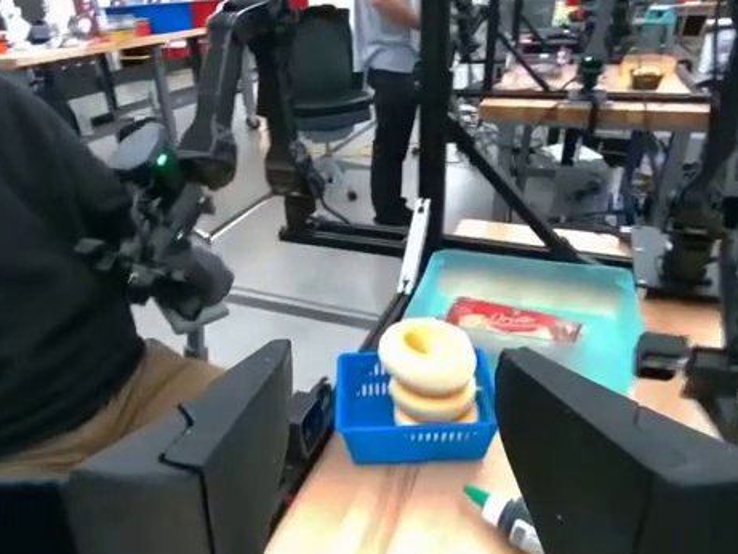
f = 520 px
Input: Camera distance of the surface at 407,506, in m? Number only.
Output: 0.45
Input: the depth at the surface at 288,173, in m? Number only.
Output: 0.86
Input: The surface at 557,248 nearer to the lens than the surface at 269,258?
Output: yes
